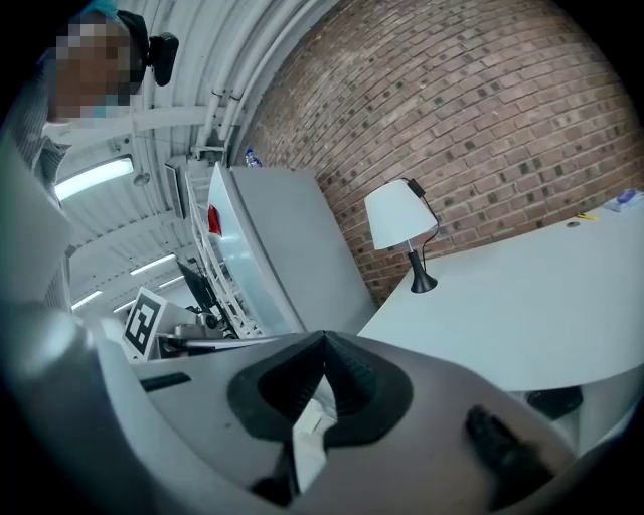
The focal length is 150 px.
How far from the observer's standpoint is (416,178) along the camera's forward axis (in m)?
0.610

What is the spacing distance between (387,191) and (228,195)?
567 millimetres

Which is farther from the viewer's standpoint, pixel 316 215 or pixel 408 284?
pixel 316 215

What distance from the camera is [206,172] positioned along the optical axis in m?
1.587

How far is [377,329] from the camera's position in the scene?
41.1 centimetres

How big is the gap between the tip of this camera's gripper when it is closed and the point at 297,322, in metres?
0.519

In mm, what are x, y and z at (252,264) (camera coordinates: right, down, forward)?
(-278, 31, 555)

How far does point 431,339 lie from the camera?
0.279 m

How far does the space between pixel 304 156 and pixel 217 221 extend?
74.2 cm

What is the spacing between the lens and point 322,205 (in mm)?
884

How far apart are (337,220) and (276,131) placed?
3.195 ft

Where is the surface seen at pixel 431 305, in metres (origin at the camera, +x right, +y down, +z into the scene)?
(0.318, 0.146, 0.384)

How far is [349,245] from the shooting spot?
3.303ft

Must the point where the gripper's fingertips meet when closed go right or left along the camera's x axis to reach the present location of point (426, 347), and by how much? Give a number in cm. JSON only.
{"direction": "right", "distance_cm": 23.1}

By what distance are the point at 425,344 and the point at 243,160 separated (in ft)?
7.277

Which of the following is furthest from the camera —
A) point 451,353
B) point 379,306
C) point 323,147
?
point 379,306

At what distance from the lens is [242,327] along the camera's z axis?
162.9 centimetres

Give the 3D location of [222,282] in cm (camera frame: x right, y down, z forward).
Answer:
(-68.2, 17.6, 91.0)

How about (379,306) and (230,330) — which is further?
(230,330)

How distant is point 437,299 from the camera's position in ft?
1.286

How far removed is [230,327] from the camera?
2.102 meters

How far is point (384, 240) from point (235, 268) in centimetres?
72.2

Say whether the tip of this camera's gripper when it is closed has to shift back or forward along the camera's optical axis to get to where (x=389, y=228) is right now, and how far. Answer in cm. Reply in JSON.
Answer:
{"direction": "forward", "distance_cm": 31.0}

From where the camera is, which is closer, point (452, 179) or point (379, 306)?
point (452, 179)

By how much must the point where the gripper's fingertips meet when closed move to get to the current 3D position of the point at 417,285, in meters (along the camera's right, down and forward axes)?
(0.336, 0.050, 0.376)

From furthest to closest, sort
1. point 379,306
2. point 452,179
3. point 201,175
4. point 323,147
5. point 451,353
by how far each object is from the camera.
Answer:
point 201,175 → point 379,306 → point 323,147 → point 452,179 → point 451,353

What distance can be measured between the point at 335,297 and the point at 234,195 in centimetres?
64.6
